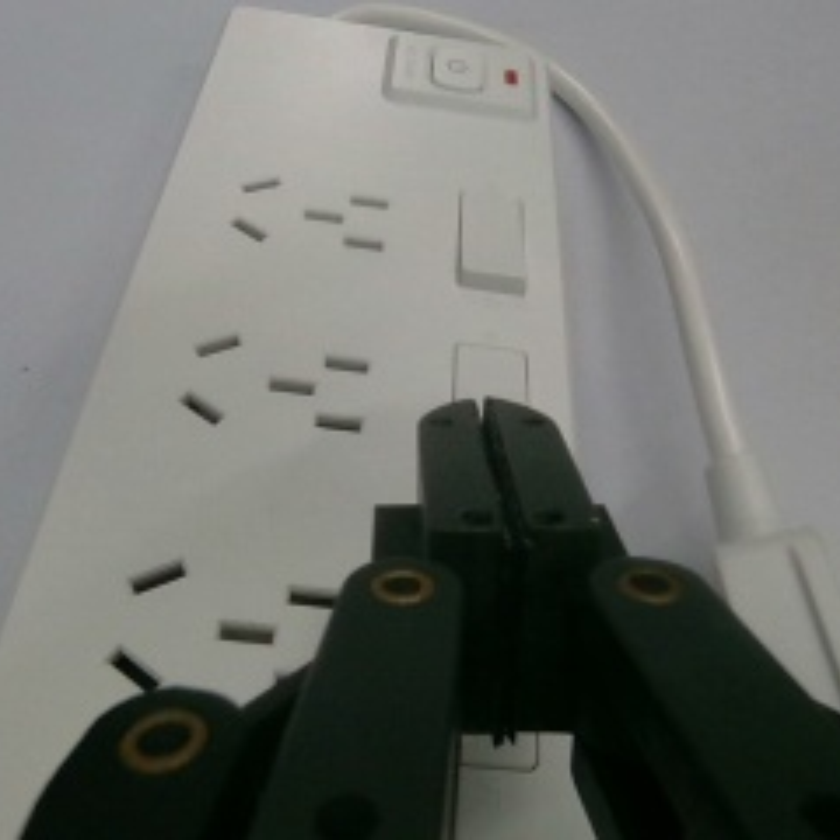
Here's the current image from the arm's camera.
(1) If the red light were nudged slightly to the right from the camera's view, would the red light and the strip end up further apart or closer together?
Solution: further apart
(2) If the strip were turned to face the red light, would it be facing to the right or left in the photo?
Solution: right
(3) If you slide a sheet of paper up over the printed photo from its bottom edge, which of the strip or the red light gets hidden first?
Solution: the strip
